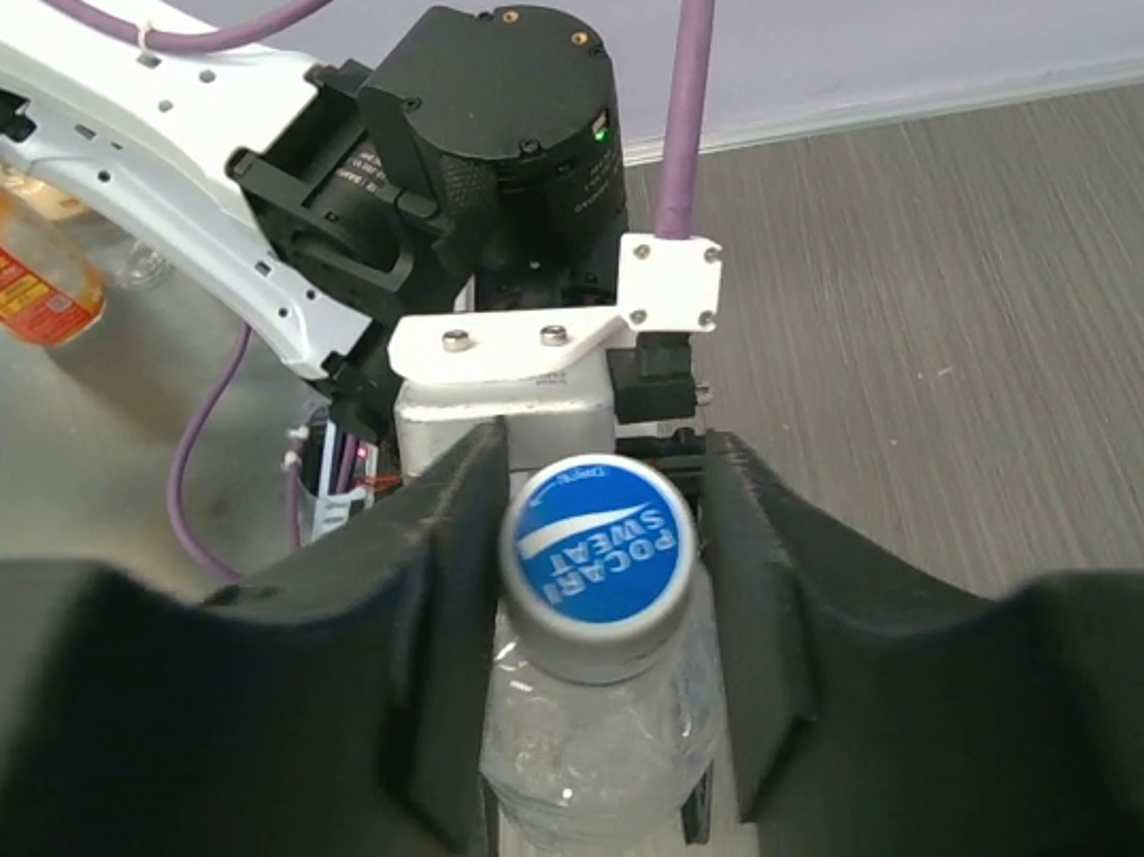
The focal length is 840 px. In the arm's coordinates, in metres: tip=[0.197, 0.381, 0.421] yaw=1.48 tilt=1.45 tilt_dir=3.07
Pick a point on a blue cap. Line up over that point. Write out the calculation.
Blue cap: at (596, 566)
Spot straight below the gripper: (708, 748)
Offset right in the image: about 0.000 m
Offset up in the image: about -0.026 m (as if seen from straight overhead; perspective puts the point's pixel above the landing spot)
Image right, in the arm's axes = (cos(yaw), sin(yaw)) = (cos(1.48), sin(1.48)) = (0.091, 0.996)
Image up, in the arm's axes = (-sin(yaw), cos(yaw)) = (-0.996, 0.091)
Move = offset right * image right + offset up * image up = 0.000 * (0.091, 0.996) + (-0.026) * (-0.996, 0.091) = (0.026, -0.002) m
Goal = tip + move = (0.197, 0.381) + (0.026, -0.002) = (0.223, 0.379) m
Distance to move = sqrt(0.026^2 + (-0.002)^2) = 0.026 m
Lined up to begin with (within 0.02 m)? 0.026 >= 0.02, so no
